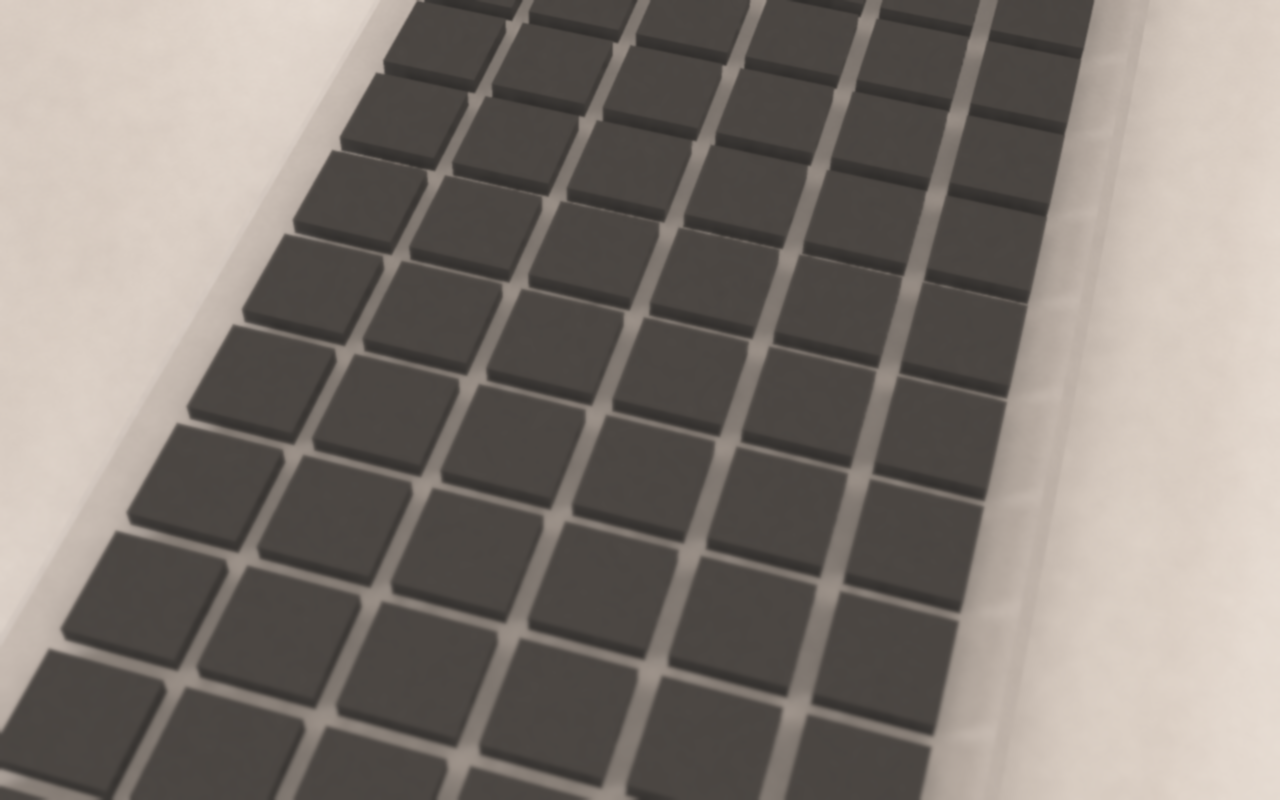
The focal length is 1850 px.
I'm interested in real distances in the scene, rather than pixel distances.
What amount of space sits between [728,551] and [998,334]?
5.5 cm

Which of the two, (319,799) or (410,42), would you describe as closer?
(319,799)

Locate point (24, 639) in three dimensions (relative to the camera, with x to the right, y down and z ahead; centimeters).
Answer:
(-8.0, 3.1, 24.1)

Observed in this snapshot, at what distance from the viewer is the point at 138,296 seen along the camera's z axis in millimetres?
296

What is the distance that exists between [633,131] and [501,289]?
0.039 metres

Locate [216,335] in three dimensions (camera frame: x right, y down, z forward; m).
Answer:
(-0.062, -0.010, 0.273)

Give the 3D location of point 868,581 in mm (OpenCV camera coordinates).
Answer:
(30, 24, 246)

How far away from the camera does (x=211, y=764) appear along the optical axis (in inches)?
8.94

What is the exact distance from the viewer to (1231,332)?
0.295 metres

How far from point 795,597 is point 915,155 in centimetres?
8.6

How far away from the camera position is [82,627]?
239mm

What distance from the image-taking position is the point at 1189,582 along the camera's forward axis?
26.6 cm

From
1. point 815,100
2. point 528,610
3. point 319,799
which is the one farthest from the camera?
point 815,100

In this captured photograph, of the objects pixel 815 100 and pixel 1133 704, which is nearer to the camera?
pixel 1133 704

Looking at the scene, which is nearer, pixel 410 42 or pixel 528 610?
pixel 528 610

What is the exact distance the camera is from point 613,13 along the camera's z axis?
1.034 feet

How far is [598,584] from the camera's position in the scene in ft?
0.801

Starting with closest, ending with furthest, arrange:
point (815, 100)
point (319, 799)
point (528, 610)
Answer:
point (319, 799), point (528, 610), point (815, 100)

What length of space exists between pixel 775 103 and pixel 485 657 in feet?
0.367

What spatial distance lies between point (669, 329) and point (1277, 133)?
0.409ft

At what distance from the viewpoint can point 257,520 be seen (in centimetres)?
25.3

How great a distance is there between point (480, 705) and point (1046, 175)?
126 millimetres

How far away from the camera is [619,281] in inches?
10.92
